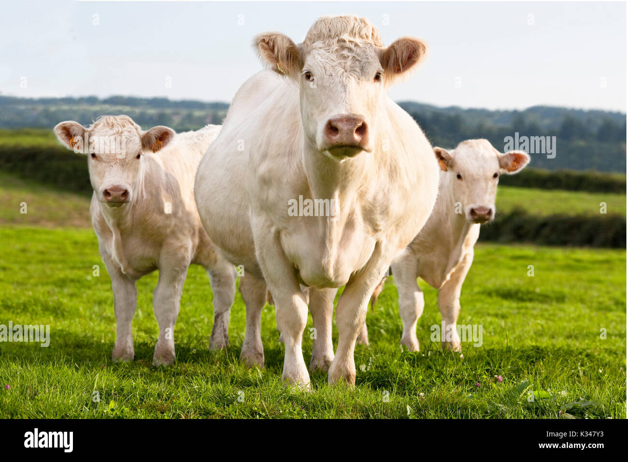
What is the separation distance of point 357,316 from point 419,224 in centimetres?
110

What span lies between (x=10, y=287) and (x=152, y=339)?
5.09 metres

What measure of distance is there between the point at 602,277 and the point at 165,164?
14084 millimetres

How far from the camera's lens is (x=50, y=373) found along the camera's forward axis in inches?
212

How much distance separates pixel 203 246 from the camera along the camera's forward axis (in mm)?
7547

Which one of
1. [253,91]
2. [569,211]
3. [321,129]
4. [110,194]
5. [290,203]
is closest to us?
[321,129]

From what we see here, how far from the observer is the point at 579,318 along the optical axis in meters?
11.3

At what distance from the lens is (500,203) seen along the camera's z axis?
126ft

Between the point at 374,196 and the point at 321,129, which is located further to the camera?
the point at 374,196

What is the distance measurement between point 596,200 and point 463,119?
91.3ft

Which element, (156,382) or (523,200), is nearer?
(156,382)

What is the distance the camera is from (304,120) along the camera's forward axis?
4.66 metres

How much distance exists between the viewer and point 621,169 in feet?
219

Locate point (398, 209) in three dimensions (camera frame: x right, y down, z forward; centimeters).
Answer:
(68, -18, 537)

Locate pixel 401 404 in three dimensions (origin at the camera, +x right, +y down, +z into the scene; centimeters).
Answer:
(62, 122, 470)

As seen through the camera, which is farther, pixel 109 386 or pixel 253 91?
pixel 253 91

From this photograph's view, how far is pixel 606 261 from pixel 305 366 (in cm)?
1897

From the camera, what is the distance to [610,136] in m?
78.4

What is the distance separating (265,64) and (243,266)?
243 cm

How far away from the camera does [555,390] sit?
5184 millimetres

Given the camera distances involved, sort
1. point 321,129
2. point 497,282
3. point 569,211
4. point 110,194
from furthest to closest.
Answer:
point 569,211 > point 497,282 > point 110,194 > point 321,129

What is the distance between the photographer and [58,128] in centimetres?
657

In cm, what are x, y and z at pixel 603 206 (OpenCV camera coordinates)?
(438, -38, 1011)
